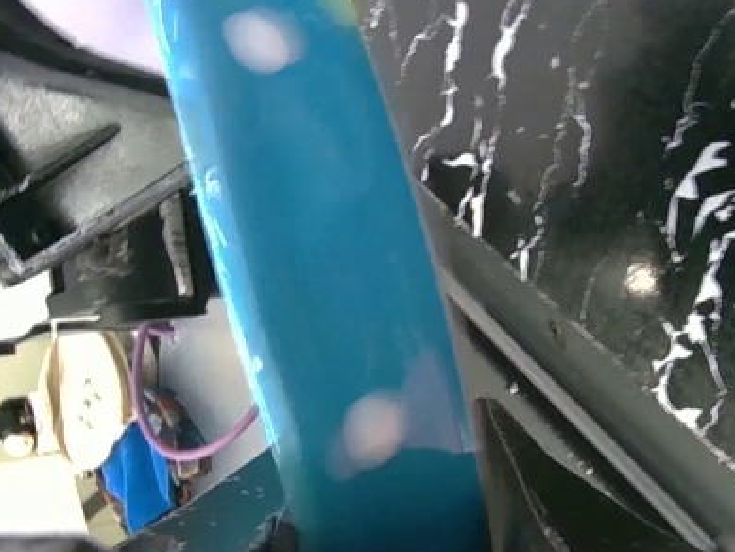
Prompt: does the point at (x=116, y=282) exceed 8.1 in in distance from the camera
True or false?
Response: True

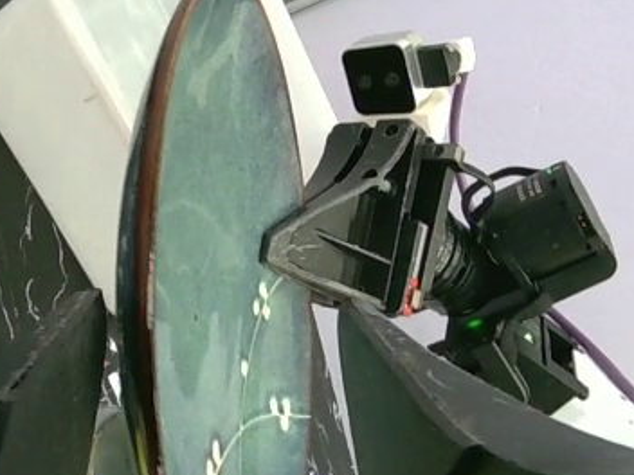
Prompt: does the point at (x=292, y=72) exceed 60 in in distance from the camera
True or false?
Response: False

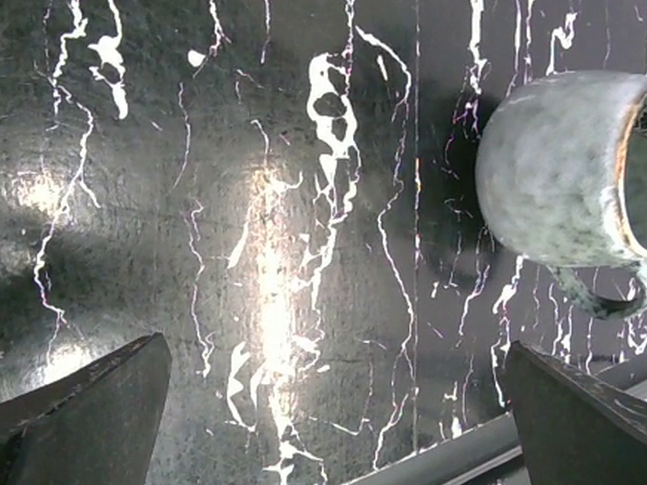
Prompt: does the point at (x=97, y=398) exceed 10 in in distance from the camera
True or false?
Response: False

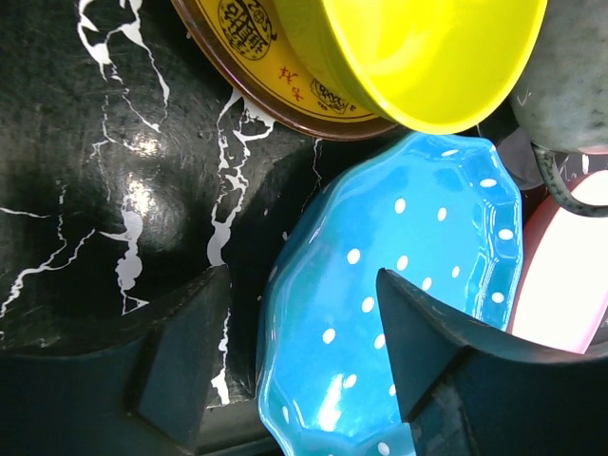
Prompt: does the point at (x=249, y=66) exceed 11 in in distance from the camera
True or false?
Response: False

